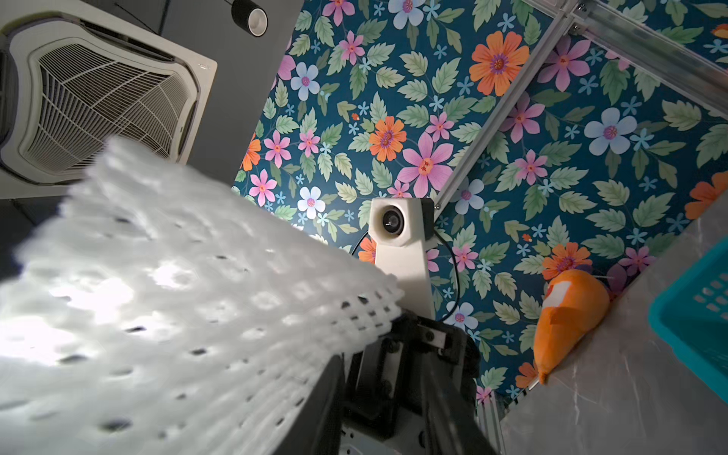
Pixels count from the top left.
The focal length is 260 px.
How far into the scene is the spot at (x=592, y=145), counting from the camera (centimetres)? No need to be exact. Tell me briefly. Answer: Measured from the camera, the spot at (x=592, y=145) is 53 cm away.
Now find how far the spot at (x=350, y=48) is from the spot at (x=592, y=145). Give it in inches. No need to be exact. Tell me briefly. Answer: The estimated distance from the spot at (x=350, y=48) to the spot at (x=592, y=145) is 23 in.
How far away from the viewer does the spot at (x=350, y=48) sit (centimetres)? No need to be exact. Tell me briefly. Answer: Relative to the camera, the spot at (x=350, y=48) sits at a depth of 61 cm.
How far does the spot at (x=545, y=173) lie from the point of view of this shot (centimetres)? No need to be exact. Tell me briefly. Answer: The spot at (x=545, y=173) is at a depth of 56 cm.
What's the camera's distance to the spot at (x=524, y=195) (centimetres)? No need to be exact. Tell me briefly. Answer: The spot at (x=524, y=195) sits 58 cm from the camera.
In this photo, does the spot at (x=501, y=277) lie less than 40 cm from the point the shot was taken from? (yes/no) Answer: No.
